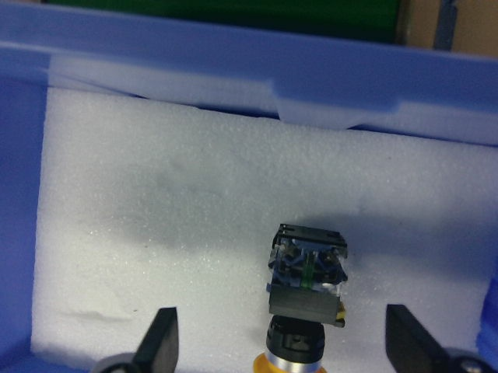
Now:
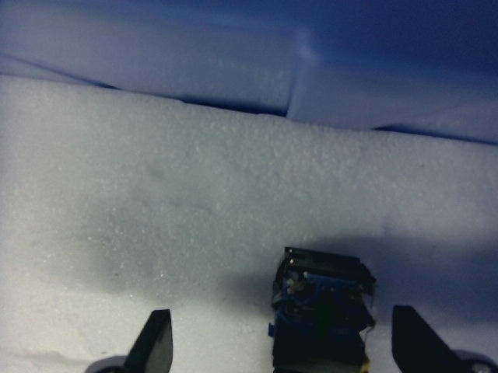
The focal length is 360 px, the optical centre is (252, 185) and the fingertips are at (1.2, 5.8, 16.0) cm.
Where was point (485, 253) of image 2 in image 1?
[441, 228]
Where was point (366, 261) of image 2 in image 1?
[344, 234]
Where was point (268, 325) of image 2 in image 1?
[266, 284]
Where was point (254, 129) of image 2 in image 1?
[255, 129]
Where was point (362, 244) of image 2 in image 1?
[342, 221]
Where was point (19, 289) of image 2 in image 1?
[67, 259]
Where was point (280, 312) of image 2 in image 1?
[274, 271]
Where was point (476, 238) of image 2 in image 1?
[434, 216]
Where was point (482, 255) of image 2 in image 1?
[439, 229]
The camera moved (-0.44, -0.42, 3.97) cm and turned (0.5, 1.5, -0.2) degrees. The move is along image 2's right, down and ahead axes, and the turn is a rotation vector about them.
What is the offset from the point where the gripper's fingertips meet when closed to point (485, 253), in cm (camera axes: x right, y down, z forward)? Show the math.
In image 1: (441, 228)
Lens distortion: small
Corrected for the turn = (441, 228) rotated by (-0.5, -1.5, 0.2) degrees = (429, 231)
Parallax in x = 429 - 485 = -56 px
Pixels from centre = 429 - 252 = 177 px
Depth = (focal length · move right - pixels from centre · move ahead) / parallax = (360 · (-0.44) - 177 · 3.97) / (-56) = (-158.4 - 702.69) / (-56) = -861.09 / (-56) = 15.4 cm
Right of the camera = (x - centre x) · depth / focal length = (485 - 252) · 15.4 / 360 = 10.0 cm
Down from the camera = (y - centre y) · depth / focal length = (253 - 185) · 15.4 / 360 = 2.9 cm
From the fingertips = (right, down, depth) - fingertips = (10.0, 2.9, 15.4) - (1.2, 5.8, 16.0) = (8.8, -2.9, -0.6) cm
Between the fingers? no
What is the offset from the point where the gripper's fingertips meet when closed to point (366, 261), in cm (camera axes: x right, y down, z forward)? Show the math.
In image 1: (344, 234)
Lens distortion: small
Corrected for the turn = (344, 234) rotated by (-0.5, -1.5, 0.2) degrees = (334, 237)
Parallax in x = 334 - 366 = -32 px
Pixels from centre = 334 - 252 = 82 px
Depth = (focal length · move right - pixels from centre · move ahead) / parallax = (360 · (-0.44) - 82 · 3.97) / (-32) = (-158.4 - 325.54) / (-32) = -483.94 / (-32) = 15.1 cm
Right of the camera = (x - centre x) · depth / focal length = (366 - 252) · 15.1 / 360 = 4.8 cm
Down from the camera = (y - centre y) · depth / focal length = (261 - 185) · 15.1 / 360 = 3.2 cm
From the fingertips = (right, down, depth) - fingertips = (4.8, 3.2, 15.1) - (1.2, 5.8, 16.0) = (3.6, -2.6, -0.9) cm
Between the fingers? no
